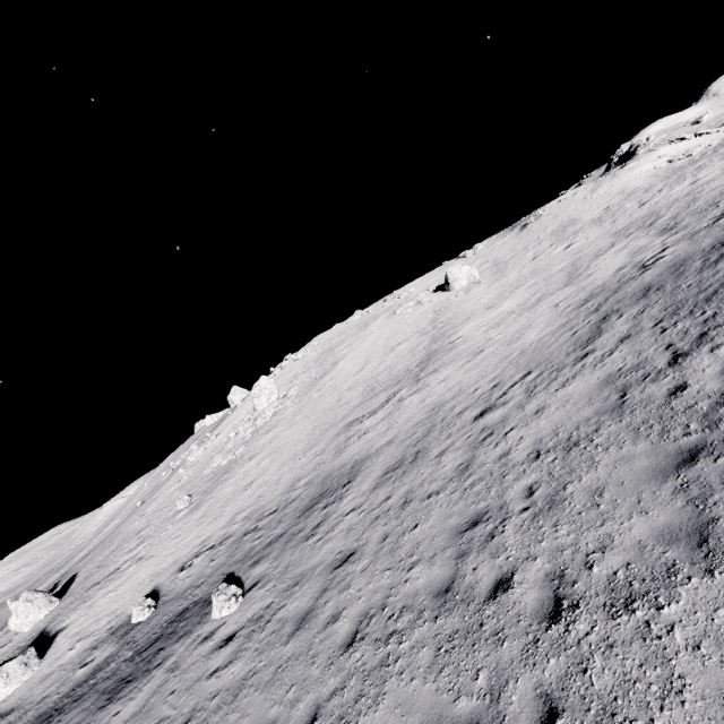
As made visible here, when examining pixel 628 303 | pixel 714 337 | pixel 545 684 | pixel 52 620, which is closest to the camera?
pixel 545 684

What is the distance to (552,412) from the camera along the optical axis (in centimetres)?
1031

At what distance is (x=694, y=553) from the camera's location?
4871 mm

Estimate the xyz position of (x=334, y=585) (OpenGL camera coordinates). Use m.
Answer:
(-0.72, -5.78, -9.36)

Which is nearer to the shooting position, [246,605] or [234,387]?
[246,605]

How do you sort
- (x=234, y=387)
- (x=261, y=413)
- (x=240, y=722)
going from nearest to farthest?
(x=240, y=722) < (x=261, y=413) < (x=234, y=387)

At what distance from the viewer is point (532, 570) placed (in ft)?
20.2

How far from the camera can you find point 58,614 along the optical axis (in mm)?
24094

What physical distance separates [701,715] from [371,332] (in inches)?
1447

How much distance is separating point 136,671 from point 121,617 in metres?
6.93

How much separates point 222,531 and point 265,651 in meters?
12.1

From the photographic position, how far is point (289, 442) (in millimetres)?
26234

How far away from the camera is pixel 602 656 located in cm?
447

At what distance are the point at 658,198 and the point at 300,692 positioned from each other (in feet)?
113

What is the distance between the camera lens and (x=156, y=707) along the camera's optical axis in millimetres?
9336

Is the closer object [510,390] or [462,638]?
[462,638]

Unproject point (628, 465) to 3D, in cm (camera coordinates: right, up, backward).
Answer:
(509, -198, -691)

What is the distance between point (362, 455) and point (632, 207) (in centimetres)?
2852

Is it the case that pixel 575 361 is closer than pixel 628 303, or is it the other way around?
pixel 575 361

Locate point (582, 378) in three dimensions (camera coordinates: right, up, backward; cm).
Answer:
(668, -50, -1099)

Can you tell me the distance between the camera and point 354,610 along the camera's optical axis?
26.4 ft

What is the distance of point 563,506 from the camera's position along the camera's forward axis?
700cm

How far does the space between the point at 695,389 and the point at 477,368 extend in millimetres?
10267
